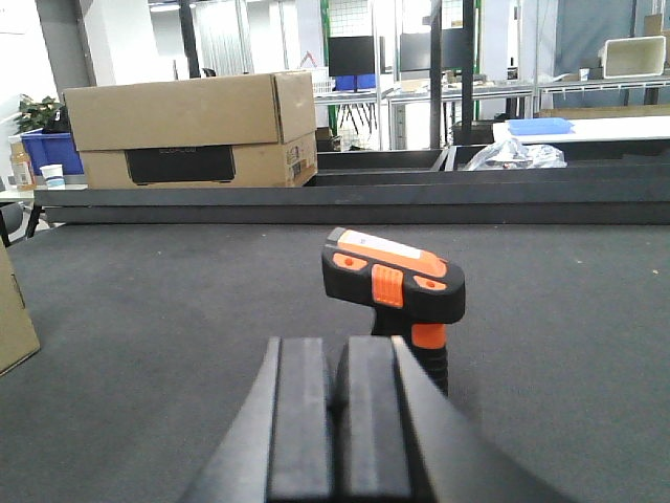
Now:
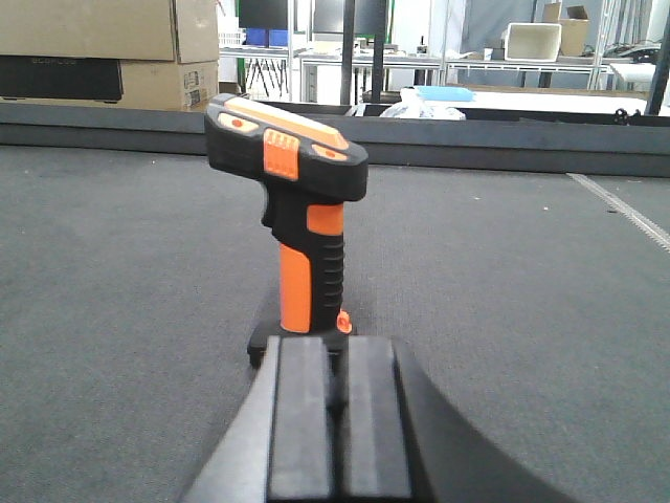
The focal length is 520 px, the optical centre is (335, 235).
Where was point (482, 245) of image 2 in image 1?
[586, 320]
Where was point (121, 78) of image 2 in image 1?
[234, 160]
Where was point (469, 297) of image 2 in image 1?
[575, 384]
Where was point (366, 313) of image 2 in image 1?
[471, 404]
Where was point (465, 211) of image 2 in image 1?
[567, 278]
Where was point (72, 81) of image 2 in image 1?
[193, 166]
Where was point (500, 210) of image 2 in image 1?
[605, 275]
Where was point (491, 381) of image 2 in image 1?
[601, 484]
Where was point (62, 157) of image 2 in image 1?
[187, 235]
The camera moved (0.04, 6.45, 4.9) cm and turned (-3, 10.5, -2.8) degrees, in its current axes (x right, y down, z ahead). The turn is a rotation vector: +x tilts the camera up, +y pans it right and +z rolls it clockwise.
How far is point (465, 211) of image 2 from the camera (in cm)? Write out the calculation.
Match in image 1: (567, 278)
Lens distortion: small
Corrected for the turn = (567, 278) rotated by (3, -10.5, 2.8) degrees = (458, 257)
Shift in y = 257 − 211 = 46 px
Pixels from centre = 257 − 235 = 22 px
Depth = (focal length × move down − pixels from centre × move ahead) / shift = (520 × 6.45 − 22 × 4.9) / 46 = (3354 − 107.8) / 46 = 3246.2 / 46 = 70.6 cm
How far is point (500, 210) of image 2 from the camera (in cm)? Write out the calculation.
Match in image 1: (605, 275)
Lens distortion: small
Corrected for the turn = (605, 275) rotated by (3, -10.5, 2.8) degrees = (491, 256)
Shift in y = 256 − 210 = 46 px
Pixels from centre = 256 − 235 = 21 px
Depth = (focal length × move down − pixels from centre × move ahead) / shift = (520 × 6.45 − 21 × 4.9) / 46 = (3354 − 102.9) / 46 = 3251.1 / 46 = 70.7 cm
